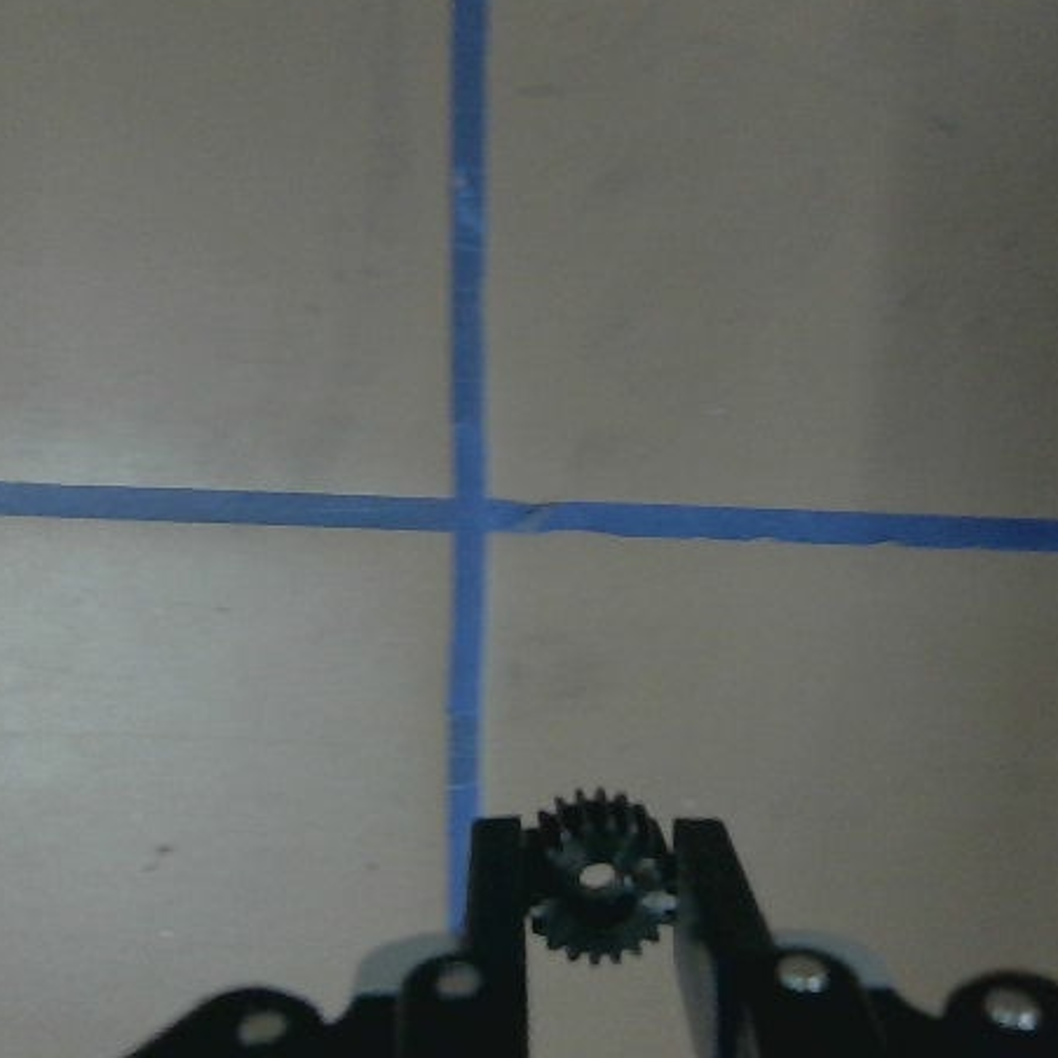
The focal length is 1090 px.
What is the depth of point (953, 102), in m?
0.287
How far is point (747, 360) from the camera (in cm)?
30.0
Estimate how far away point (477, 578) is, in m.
0.312
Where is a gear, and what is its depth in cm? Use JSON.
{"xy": [601, 876], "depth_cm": 15.2}
